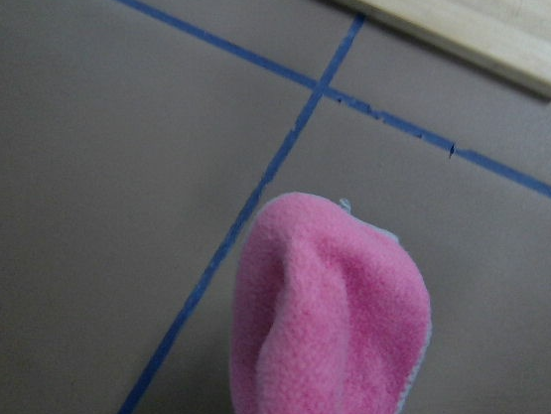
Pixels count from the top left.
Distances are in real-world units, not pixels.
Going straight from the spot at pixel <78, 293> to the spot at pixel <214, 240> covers 0.123 m.
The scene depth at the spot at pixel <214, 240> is 0.386 m.
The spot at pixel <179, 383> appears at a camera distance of 0.359 m.
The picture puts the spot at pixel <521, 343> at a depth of 0.345 m.
